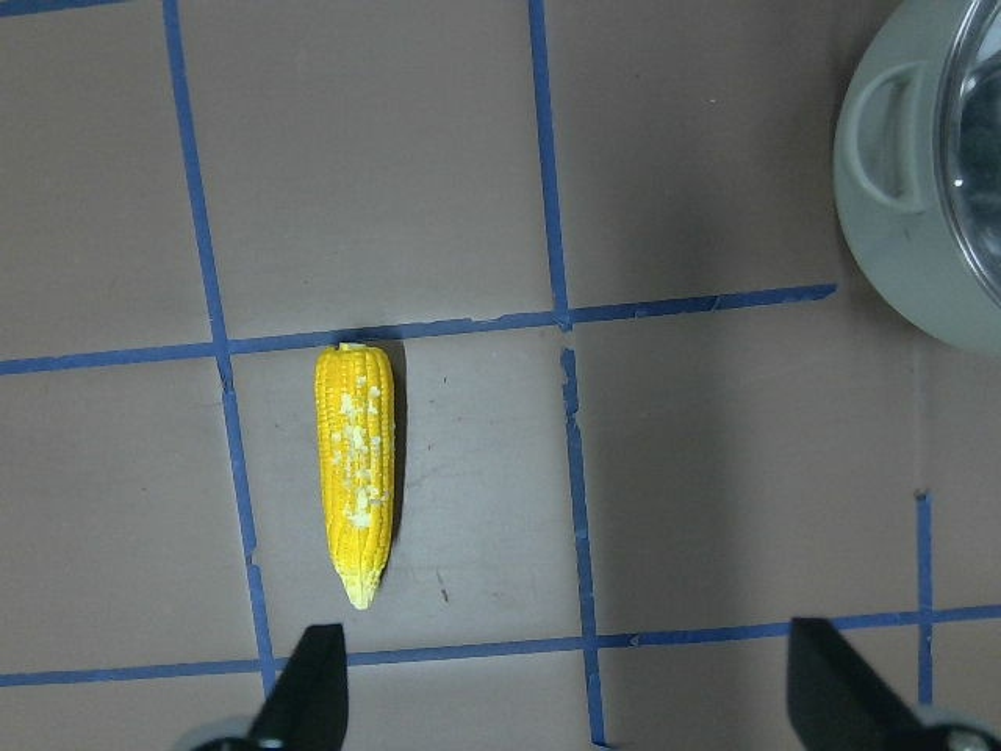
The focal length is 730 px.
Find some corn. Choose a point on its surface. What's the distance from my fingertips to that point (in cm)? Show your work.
Where the fingertips would meet: at (561, 638), depth ≈ 16.0 cm
Corn: at (355, 426), depth ≈ 46.1 cm
Forward = object depth - fingertip depth = 46.1 - 16.0 = 30.1 cm
Right of the fingertips ≈ -10.7 cm
Down from the fingertips ≈ -2.7 cm
Straight-line distance = √(forward² + right² + down²) = √(30.1² + (-10.7)² + (-2.7)²) = 32.1 cm
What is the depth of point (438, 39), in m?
0.47
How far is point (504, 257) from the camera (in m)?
0.49
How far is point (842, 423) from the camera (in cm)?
49.8
